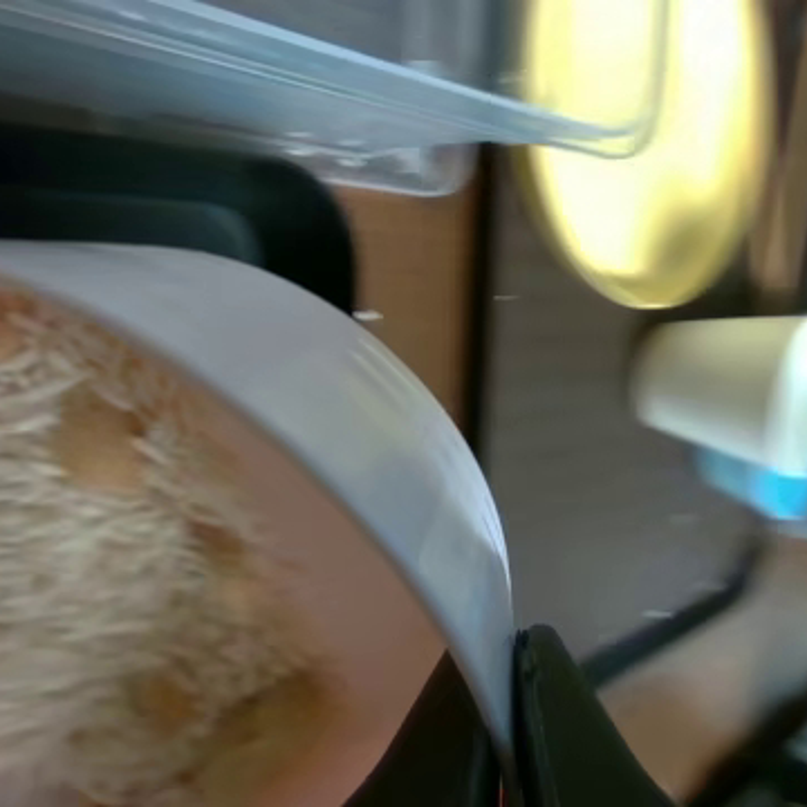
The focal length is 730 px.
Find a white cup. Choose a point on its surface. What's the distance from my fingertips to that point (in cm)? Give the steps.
Where the fingertips would meet: pixel (490, 662), depth: about 9.5 cm
White cup: pixel (743, 382), depth: about 33.0 cm
Forward = object depth - fingertip depth = 33.0 - 9.5 = 23.5 cm
Right of the fingertips: about 11.2 cm
Down from the fingertips: about -4.4 cm
Straight-line distance = sqrt(forward^2 + right^2 + down^2) = sqrt(23.5^2 + 11.2^2 + (-4.4)^2) = 26.4 cm
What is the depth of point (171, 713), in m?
0.148
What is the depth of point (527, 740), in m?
0.067
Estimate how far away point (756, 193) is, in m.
0.425
